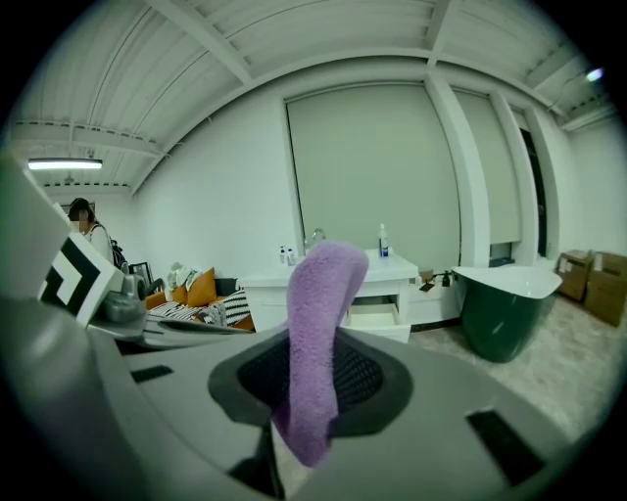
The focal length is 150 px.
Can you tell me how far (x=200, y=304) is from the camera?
135.5cm

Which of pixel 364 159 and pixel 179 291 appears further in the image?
pixel 179 291

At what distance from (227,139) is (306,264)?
1984 mm

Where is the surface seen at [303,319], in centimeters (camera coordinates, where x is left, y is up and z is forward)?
(0.8, -4.2, 8.8)

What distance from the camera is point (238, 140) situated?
48.65 inches

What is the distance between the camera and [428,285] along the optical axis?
3.674 feet

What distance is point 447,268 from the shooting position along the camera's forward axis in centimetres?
118.3

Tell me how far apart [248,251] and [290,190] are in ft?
2.349

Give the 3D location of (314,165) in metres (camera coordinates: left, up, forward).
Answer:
(0.009, 0.825, 1.284)

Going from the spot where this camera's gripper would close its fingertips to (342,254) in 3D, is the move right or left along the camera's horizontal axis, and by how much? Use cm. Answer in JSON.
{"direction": "right", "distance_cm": 2.5}

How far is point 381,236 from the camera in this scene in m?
0.969

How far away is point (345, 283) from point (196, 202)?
2126mm

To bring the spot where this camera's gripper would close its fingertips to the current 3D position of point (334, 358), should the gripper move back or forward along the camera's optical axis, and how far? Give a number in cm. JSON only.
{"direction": "back", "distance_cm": 1.9}

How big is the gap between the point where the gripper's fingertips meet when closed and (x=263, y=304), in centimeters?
89.0

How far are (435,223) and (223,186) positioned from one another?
2.138m

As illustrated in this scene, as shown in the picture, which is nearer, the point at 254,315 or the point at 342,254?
the point at 342,254

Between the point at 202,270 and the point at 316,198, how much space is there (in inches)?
65.06

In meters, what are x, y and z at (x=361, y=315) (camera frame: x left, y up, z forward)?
(-0.260, -0.355, 0.779)

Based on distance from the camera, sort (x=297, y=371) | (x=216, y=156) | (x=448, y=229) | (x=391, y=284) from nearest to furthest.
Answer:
(x=297, y=371) < (x=391, y=284) < (x=448, y=229) < (x=216, y=156)

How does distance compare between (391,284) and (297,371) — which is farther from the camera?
(391,284)

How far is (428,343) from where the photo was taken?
949 mm

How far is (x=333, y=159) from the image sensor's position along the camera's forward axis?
48.75 inches

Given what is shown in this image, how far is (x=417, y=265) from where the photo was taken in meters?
1.247

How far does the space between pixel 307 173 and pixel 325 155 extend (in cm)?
25.1

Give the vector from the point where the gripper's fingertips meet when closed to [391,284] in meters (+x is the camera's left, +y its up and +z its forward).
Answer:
(-0.387, -0.106, 0.584)

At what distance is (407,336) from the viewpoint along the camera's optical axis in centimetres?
49.9

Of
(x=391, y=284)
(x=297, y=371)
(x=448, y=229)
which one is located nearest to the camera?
(x=297, y=371)
